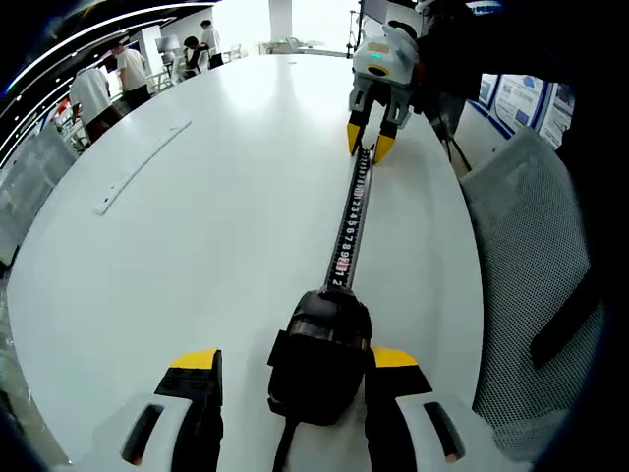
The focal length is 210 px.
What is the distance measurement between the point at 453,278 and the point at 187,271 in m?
0.293

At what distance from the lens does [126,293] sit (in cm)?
17.2

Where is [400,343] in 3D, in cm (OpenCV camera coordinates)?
(8.8, 8.4, 16.0)

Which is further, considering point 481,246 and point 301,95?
point 301,95

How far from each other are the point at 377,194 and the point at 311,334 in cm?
22.1

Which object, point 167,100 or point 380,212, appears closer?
point 380,212

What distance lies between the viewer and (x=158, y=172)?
27.8cm

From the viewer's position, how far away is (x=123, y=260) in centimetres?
19.4

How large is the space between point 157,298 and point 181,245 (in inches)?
2.58

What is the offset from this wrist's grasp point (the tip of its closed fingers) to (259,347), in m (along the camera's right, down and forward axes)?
(-0.039, 0.023, 0.043)

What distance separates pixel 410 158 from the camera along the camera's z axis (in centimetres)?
30.4

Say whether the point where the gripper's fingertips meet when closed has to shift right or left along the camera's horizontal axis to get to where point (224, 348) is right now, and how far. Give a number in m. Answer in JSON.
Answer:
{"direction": "left", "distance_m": 0.071}

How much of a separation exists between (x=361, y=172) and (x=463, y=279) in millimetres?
191

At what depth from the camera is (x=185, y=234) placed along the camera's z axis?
214mm

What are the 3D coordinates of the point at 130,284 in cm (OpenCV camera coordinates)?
(-20.0, 3.9, 17.9)

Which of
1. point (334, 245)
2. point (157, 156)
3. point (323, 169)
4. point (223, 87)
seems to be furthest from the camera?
point (223, 87)

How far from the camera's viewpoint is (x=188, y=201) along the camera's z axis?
24.0cm

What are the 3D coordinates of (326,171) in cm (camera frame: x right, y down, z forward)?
(3.3, -10.8, 27.0)

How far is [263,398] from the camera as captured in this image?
136 mm

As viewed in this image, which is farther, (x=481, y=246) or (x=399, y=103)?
(x=481, y=246)

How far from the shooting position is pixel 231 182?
0.842 ft

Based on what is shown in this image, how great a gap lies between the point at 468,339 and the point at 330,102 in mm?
545

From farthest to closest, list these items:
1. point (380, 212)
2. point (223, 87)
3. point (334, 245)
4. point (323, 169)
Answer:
point (223, 87) > point (323, 169) > point (380, 212) > point (334, 245)

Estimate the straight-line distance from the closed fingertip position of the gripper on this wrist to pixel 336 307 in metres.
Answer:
0.039

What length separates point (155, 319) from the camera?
16.3cm

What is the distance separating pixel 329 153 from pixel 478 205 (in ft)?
0.896

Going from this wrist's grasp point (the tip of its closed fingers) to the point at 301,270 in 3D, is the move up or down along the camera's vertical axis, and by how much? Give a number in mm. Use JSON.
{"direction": "up", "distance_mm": 39}
